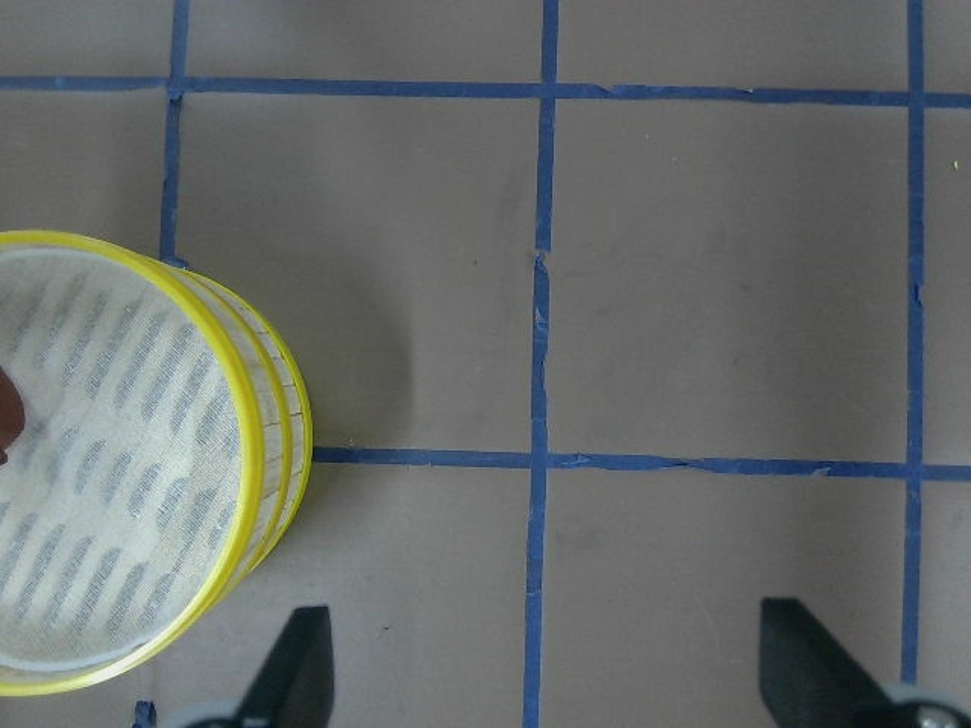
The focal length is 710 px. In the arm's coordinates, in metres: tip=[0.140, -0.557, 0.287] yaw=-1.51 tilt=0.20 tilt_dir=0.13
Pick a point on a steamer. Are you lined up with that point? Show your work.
Steamer: at (281, 440)
Where the gripper would land: (517, 493)
Error right in the image ≈ -0.126 m
Error up in the image ≈ 0.038 m
Image right, in the arm's axes = (cos(yaw), sin(yaw)) = (cos(-1.51), sin(-1.51)) = (0.061, -0.998)
Image up, in the arm's axes = (-sin(yaw), cos(yaw)) = (0.998, 0.061)
Move = error right × image right + error up × image up = -0.126 × (0.061, -0.998) + 0.038 × (0.998, 0.061) = (0.030, 0.128) m
Goal = tip + move = (0.140, -0.557) + (0.030, 0.128) = (0.170, -0.429) m
Distance to move = √(0.030² + 0.128²) = 0.131 m
Lined up (within 0.02 m)? 0.131 ≥ 0.02, so no
